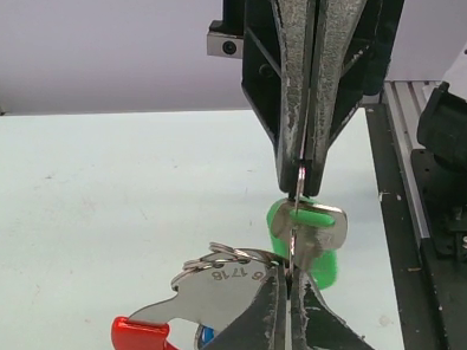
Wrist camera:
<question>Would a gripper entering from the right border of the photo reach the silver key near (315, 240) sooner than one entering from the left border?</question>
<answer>yes</answer>
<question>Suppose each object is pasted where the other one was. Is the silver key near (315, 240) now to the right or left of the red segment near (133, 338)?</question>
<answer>left</answer>
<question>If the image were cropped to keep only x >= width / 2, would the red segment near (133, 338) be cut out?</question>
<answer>yes</answer>
